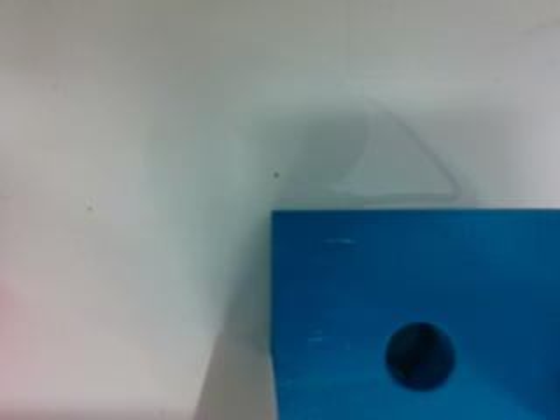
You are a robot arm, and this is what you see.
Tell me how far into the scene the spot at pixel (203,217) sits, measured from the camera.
The depth is 0.156 meters.
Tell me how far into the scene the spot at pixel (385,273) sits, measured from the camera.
The depth is 0.133 meters.
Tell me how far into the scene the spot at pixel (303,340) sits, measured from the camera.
The depth is 0.133 meters.
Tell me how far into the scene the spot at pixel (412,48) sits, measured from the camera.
The depth is 0.161 meters.
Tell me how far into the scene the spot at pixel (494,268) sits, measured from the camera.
The depth is 0.136 meters.
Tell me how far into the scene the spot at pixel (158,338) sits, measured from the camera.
The depth is 0.155 meters.
